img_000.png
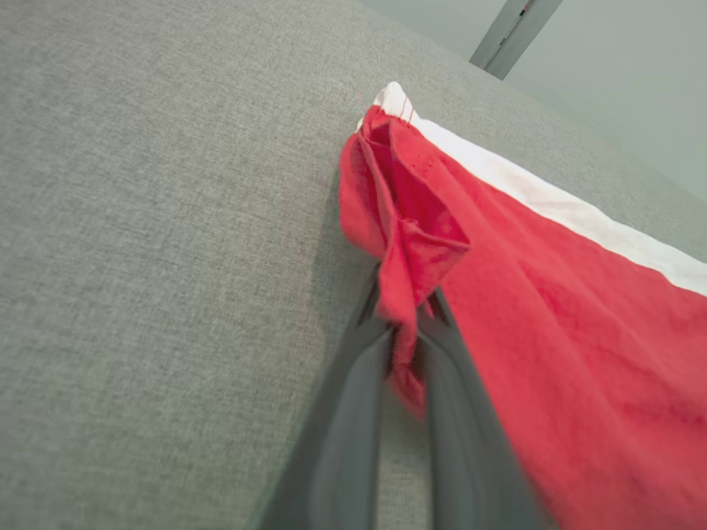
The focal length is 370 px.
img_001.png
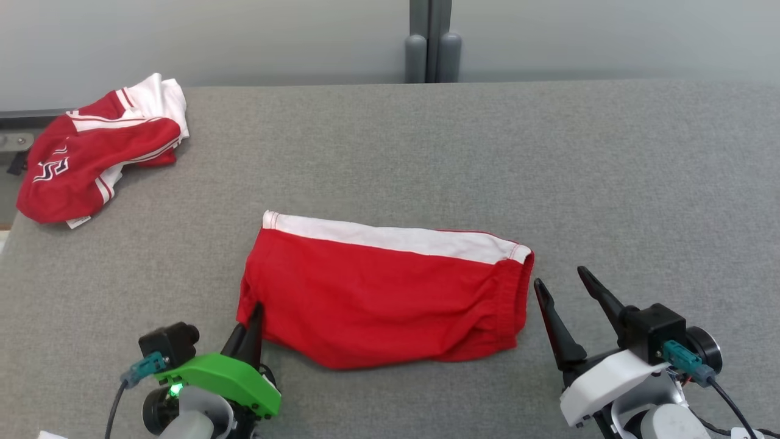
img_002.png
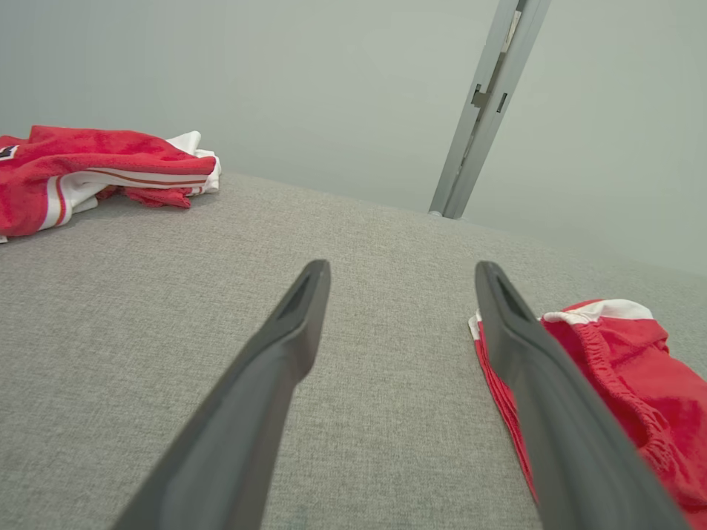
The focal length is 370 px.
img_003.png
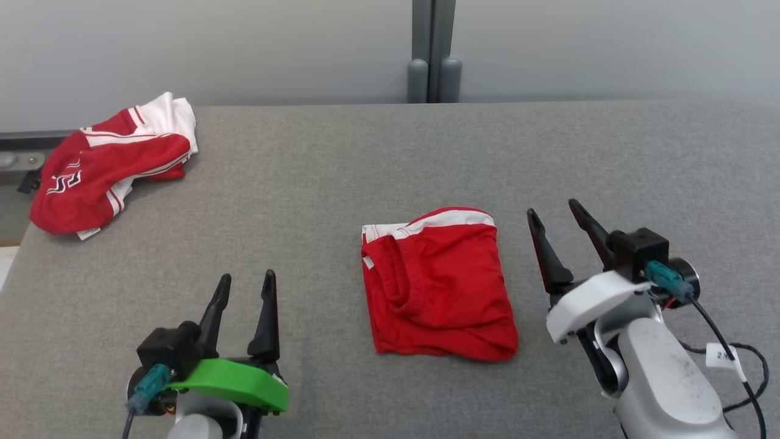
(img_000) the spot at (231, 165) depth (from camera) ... 15.4 centimeters
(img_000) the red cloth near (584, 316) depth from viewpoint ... 15.9 centimeters
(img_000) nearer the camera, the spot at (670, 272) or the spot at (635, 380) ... The spot at (635, 380)
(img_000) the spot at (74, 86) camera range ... 14.8 centimeters
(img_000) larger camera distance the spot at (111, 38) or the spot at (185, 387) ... The spot at (111, 38)
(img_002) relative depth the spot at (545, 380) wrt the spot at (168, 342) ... -15.7 centimeters
